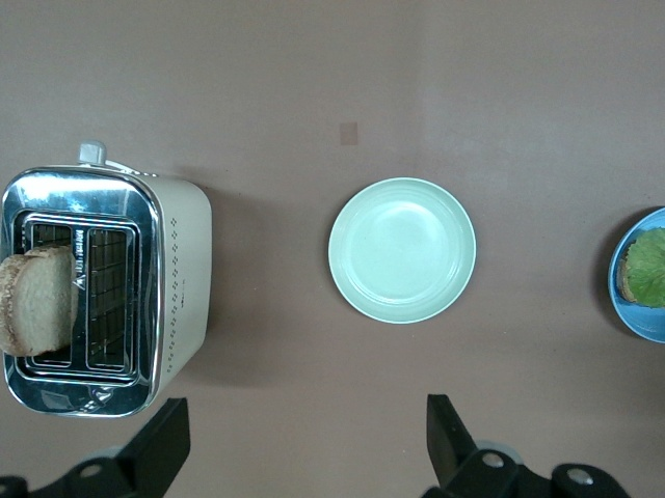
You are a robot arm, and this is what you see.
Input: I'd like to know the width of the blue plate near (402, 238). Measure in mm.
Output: Approximately 200mm
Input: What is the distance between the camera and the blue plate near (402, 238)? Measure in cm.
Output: Approximately 55.8cm
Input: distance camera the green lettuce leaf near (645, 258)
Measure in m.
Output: Approximately 0.540m
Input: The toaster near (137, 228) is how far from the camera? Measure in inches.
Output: Approximately 14.8in
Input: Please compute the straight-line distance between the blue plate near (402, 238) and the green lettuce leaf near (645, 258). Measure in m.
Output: Approximately 0.329m
